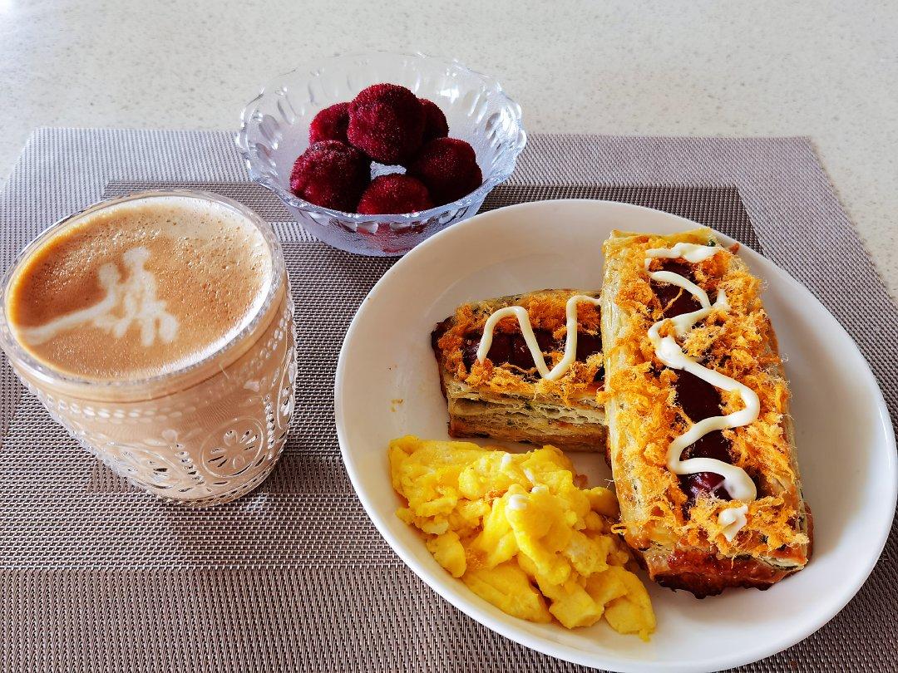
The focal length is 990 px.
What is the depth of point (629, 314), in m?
0.380
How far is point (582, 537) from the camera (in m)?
0.340
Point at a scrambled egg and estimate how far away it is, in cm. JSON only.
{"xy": [520, 532], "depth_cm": 33.1}
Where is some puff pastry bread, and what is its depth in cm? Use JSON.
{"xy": [680, 401], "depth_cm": 35.7}
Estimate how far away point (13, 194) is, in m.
0.467
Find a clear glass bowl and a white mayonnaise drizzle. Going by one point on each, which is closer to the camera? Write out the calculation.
Clear glass bowl: pixel (344, 81), depth ≈ 48.4 cm
White mayonnaise drizzle: pixel (707, 375), depth ≈ 35.9 cm
Comparison: 35.9 < 48.4
Answer: white mayonnaise drizzle
